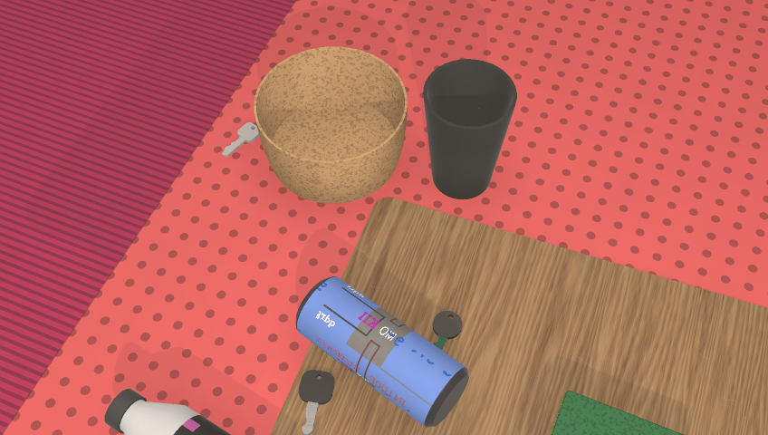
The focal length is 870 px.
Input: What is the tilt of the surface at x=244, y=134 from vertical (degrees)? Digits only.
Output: 88
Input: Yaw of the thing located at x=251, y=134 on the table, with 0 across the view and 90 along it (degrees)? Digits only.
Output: 50
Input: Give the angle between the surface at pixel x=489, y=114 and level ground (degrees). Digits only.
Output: 84
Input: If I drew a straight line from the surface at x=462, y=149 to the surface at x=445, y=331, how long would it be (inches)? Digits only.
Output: 6
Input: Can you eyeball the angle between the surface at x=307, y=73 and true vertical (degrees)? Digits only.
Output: 3
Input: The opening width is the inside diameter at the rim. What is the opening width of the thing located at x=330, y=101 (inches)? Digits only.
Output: 5
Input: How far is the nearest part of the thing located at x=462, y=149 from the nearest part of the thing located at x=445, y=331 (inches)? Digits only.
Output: 4
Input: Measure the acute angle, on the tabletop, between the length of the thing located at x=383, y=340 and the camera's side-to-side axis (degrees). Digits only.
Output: 39
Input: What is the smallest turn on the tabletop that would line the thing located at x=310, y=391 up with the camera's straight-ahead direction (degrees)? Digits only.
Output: 11
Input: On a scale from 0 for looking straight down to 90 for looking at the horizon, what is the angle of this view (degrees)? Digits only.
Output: 34
